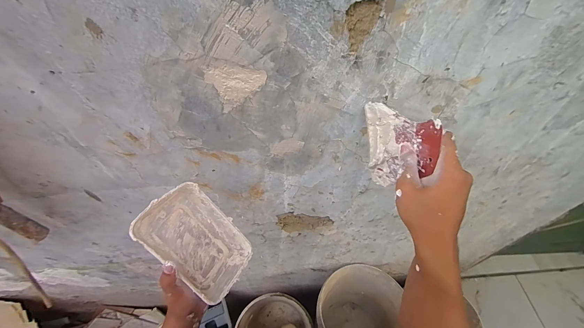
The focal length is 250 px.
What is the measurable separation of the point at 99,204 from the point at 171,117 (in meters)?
0.306

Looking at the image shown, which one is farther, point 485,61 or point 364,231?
point 364,231

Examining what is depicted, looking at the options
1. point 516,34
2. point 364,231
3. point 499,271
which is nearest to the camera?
point 516,34

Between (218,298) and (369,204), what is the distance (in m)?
0.368

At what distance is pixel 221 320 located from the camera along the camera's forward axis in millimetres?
1064

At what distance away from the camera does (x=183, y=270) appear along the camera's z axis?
387mm

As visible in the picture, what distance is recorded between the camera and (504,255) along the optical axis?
1.460 m

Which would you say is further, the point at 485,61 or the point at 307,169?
the point at 307,169

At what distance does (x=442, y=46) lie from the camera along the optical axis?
11.04 inches

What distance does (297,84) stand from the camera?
0.307m

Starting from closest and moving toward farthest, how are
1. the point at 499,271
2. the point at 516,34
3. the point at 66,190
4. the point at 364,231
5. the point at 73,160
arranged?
the point at 516,34, the point at 73,160, the point at 66,190, the point at 364,231, the point at 499,271

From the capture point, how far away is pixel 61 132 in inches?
13.24

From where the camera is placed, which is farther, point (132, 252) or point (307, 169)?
point (132, 252)

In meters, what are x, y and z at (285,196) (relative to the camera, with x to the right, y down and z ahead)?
(-0.014, 0.067, 0.518)

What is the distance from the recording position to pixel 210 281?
1.334ft

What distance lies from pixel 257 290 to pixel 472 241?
88.7 centimetres

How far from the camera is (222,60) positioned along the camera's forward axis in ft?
0.904

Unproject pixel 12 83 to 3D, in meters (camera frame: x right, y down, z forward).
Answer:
(-0.305, -0.088, 0.273)

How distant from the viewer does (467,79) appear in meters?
0.318

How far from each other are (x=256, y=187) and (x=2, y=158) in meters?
0.379

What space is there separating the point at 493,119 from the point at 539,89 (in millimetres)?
61

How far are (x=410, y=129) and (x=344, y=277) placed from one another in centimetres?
84.2

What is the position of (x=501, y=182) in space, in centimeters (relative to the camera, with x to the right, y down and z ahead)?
(44.9, 3.9, 53.7)
